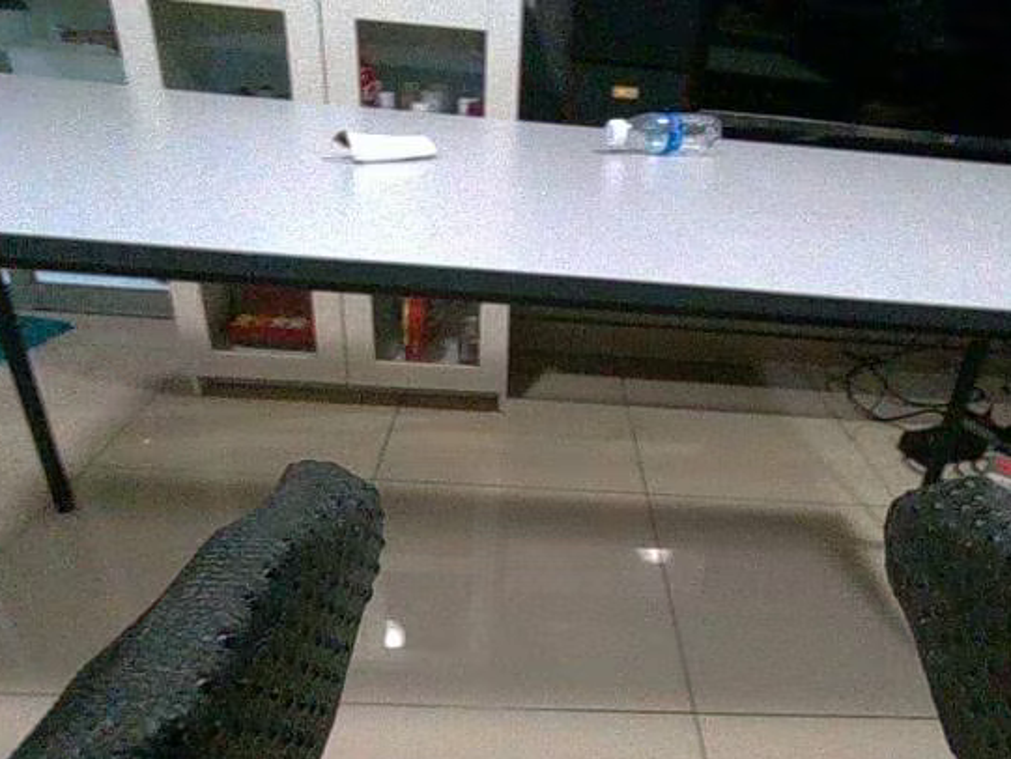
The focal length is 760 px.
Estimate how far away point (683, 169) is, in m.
0.851
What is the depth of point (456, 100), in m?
1.452
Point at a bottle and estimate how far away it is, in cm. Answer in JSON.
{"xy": [653, 131], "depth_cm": 90.2}
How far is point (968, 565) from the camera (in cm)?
8.2
